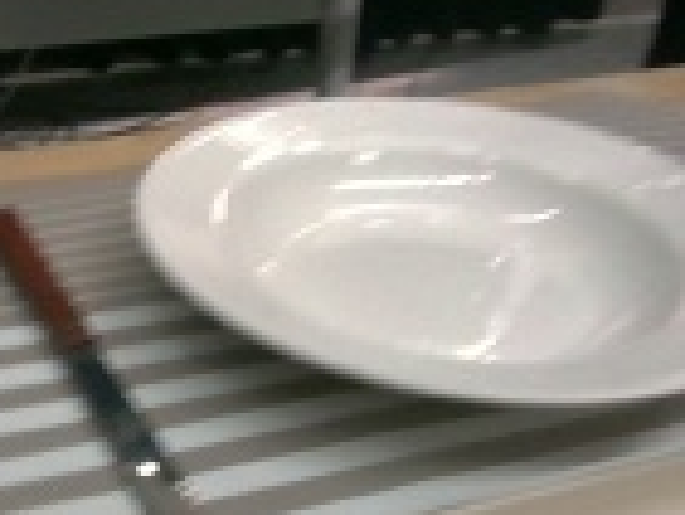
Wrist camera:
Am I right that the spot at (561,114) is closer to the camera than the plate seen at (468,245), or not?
No.
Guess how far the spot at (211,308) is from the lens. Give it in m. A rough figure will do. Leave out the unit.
0.31
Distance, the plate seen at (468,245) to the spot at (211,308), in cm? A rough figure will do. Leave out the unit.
14
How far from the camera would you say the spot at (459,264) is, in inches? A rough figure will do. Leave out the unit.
16
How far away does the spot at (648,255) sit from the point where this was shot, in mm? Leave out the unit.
400
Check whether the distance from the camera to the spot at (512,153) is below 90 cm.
Yes.
